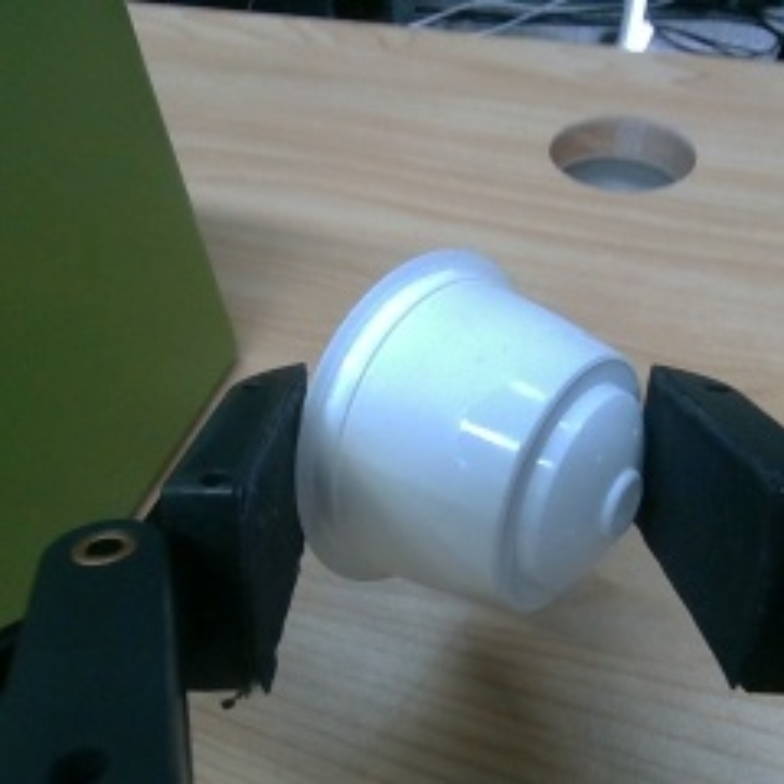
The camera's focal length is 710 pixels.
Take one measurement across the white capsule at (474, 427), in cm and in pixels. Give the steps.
Physical size ≈ 4.5 cm
Endpoints: (309, 396), (642, 460)
Size in the image = √((642 - 309)² + (460 - 396)²) = 339 px
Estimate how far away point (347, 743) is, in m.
0.127
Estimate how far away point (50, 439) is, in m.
0.131
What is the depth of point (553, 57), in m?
0.305
